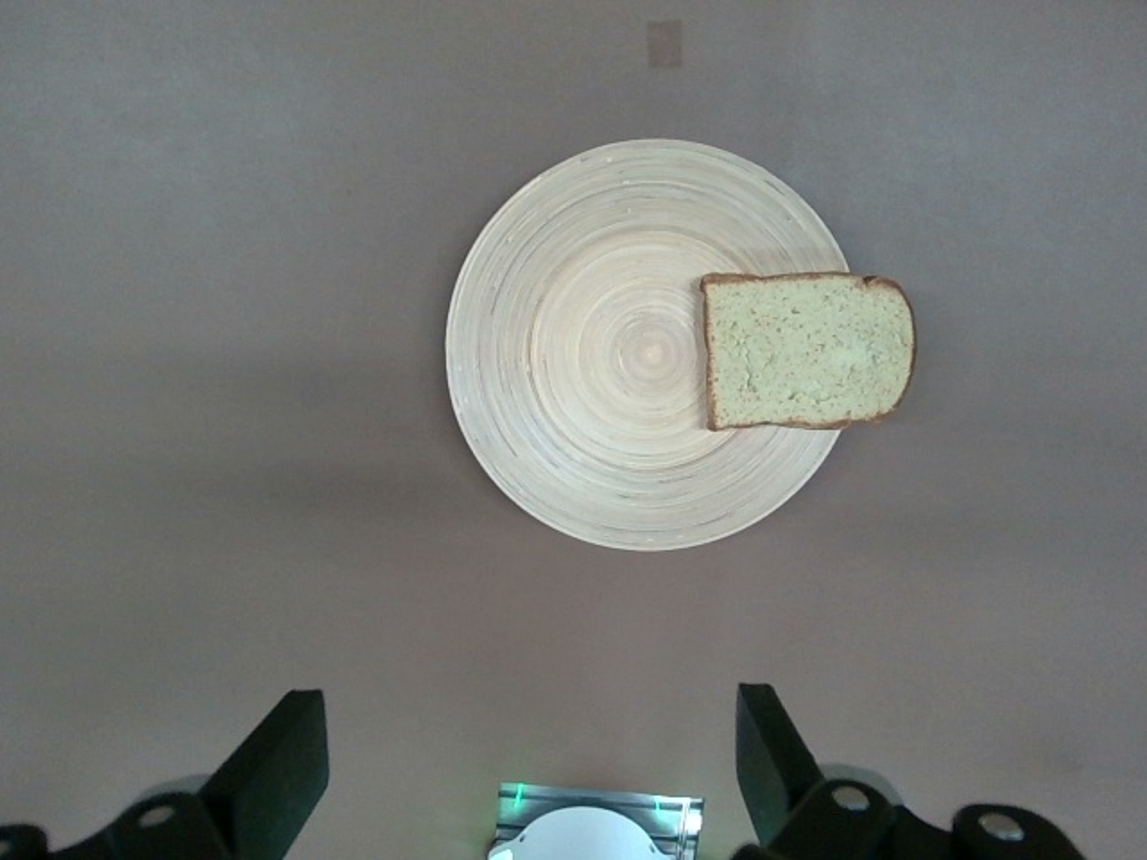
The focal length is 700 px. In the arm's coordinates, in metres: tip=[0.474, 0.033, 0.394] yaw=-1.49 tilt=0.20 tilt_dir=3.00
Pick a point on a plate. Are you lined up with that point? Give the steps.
Plate: at (576, 339)
Where the gripper would land: (588, 375)
Error right in the picture ≈ -0.009 m
Error up in the picture ≈ 0.028 m
Picture right, in the arm's axes = (cos(yaw), sin(yaw)) = (cos(-1.49), sin(-1.49)) = (0.081, -0.997)
Picture up, in the arm's axes = (-sin(yaw), cos(yaw)) = (0.997, 0.081)
Move = error right * picture right + error up * picture up = -0.009 * (0.081, -0.997) + 0.028 * (0.997, 0.081) = (0.027, 0.011) m
Target = tip + move = (0.474, 0.033) + (0.027, 0.011) = (0.501, 0.044) m
Length of the move = sqrt(0.027^2 + 0.011^2) = 0.029 m
Lined up (within 0.02 m)? 0.029 >= 0.02, so no
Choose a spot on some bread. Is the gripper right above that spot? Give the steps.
Bread: at (814, 348)
Where the gripper would land: (588, 375)
Error right in the picture ≈ 0.162 m
Error up in the picture ≈ 0.026 m
Picture right, in the arm's axes = (cos(yaw), sin(yaw)) = (cos(-1.49), sin(-1.49)) = (0.081, -0.997)
Picture up, in the arm's axes = (-sin(yaw), cos(yaw)) = (0.997, 0.081)
Move = error right * picture right + error up * picture up = 0.162 * (0.081, -0.997) + 0.026 * (0.997, 0.081) = (0.039, -0.159) m
Target = tip + move = (0.474, 0.033) + (0.039, -0.159) = (0.513, -0.126) m
Length of the move = sqrt(0.039^2 + (-0.159)^2) = 0.164 m
Lined up (within 0.02 m)? 0.164 >= 0.02, so no
